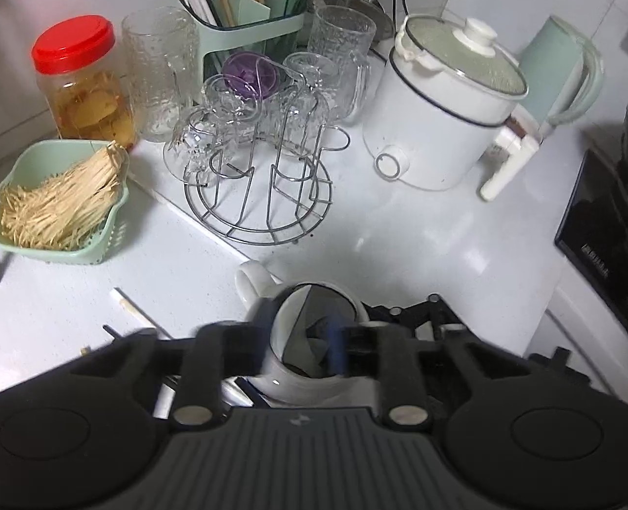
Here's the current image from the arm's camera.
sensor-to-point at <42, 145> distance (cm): 29.4
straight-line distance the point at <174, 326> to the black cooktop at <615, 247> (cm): 72.2
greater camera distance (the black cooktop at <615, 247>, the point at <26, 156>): black cooktop at <615, 247>
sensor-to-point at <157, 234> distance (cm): 34.9
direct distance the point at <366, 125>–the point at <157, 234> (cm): 30.0
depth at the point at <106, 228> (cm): 27.2
